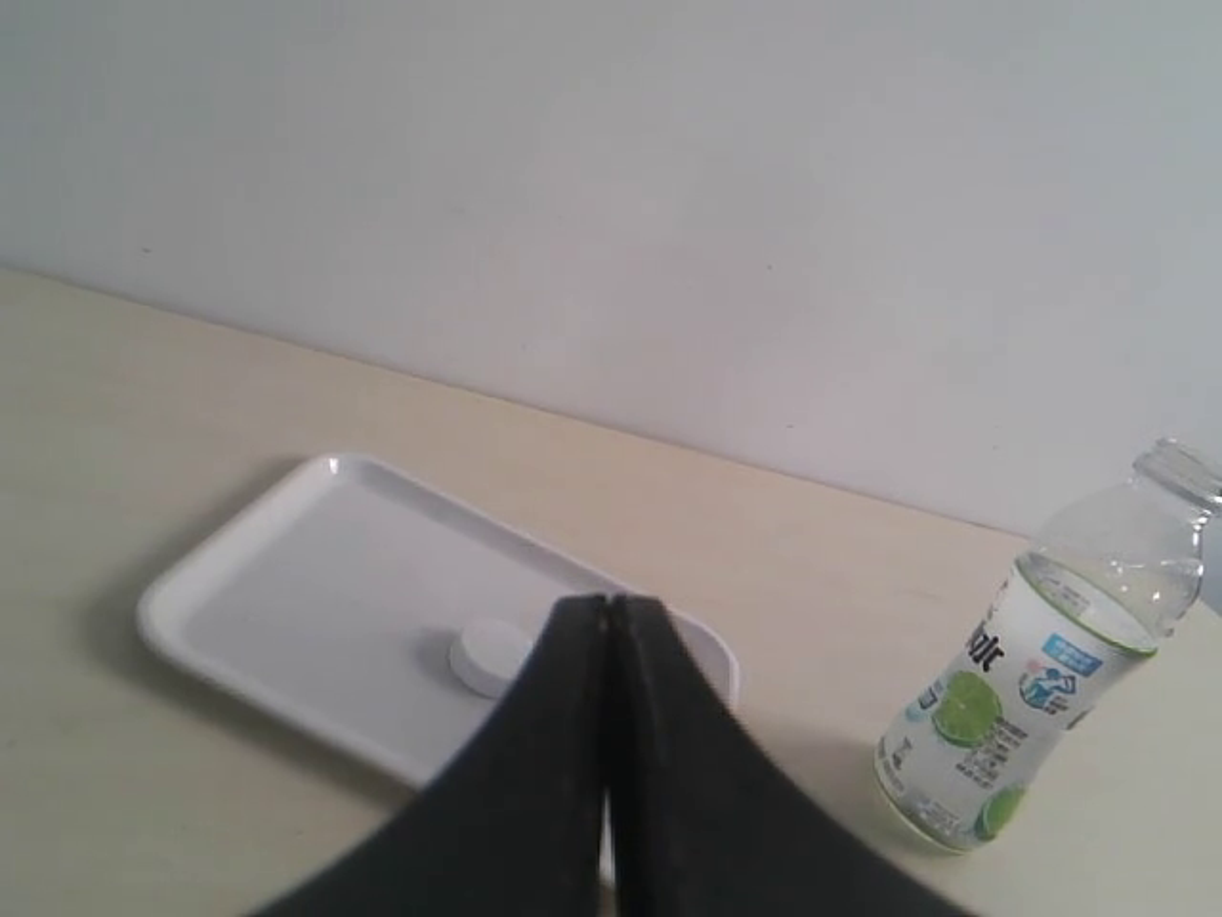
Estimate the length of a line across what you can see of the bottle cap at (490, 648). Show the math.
Physical span ≈ 3.6 cm
Edges: (470, 690), (503, 623)
Span in the image = √((503 - 470)² + (690 - 623)²) = 75 px
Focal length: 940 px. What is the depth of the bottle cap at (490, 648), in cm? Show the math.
Distance from the camera = focal length · physical span / span in the image = 940 · 3.6 / 75 = 45.1 cm
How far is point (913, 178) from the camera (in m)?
0.67
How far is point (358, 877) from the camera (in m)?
0.06
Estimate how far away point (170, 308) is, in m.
0.62
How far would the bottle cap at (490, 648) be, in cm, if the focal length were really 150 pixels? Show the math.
Distance from the camera = focal length · physical span / span in the image = 150 · 3.6 / 75 = 7.2 cm
